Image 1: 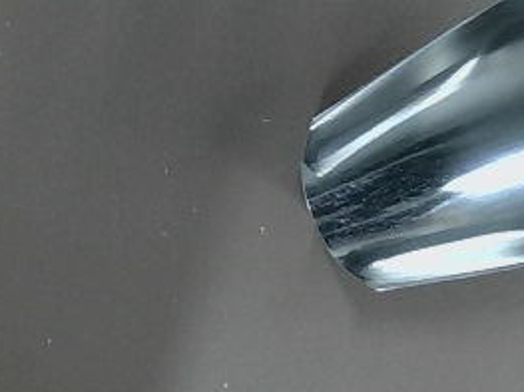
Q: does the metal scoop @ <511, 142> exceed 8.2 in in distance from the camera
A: Yes
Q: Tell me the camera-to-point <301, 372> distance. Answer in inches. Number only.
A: 14.1
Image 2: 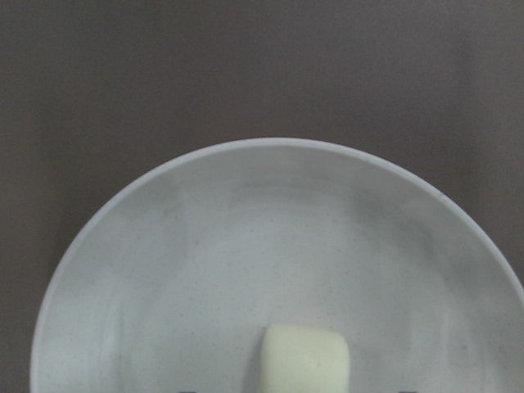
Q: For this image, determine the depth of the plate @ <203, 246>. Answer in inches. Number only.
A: 6.7
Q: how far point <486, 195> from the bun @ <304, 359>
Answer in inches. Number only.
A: 4.1
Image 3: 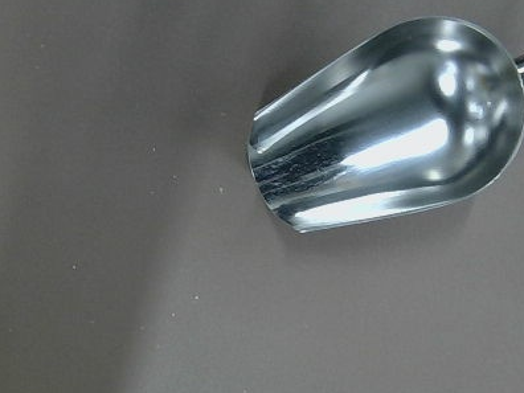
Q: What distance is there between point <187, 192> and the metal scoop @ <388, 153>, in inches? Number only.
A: 4.5
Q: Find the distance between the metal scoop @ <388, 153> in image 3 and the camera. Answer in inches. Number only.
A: 13.0
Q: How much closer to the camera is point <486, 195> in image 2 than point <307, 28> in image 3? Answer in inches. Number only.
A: 7.3
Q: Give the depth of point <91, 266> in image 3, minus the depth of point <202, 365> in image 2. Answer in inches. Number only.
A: 6.9
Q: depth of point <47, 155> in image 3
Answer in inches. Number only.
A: 13.7
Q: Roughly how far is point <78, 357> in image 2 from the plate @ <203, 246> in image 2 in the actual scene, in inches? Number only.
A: 2.7
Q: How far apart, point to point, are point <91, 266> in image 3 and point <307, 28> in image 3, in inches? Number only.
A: 7.1
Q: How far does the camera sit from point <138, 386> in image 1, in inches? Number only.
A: 14.3
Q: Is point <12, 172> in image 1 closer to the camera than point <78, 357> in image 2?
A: No
